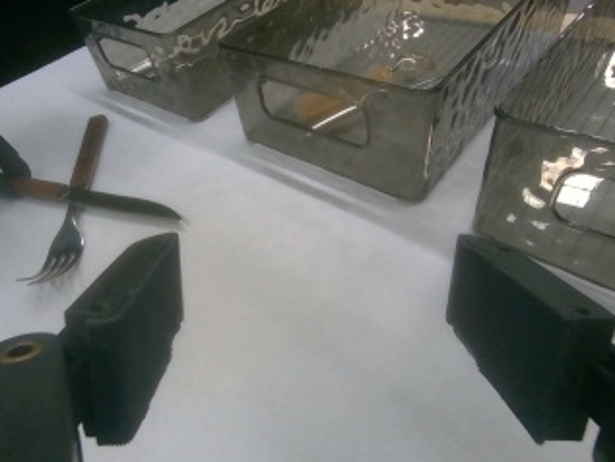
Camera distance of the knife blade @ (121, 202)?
29.0 cm
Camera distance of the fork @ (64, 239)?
26.8 cm
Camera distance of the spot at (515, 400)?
8.1 cm
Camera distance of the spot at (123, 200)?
29.1 cm
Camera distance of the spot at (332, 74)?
23.1 cm
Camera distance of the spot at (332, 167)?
28.4 cm
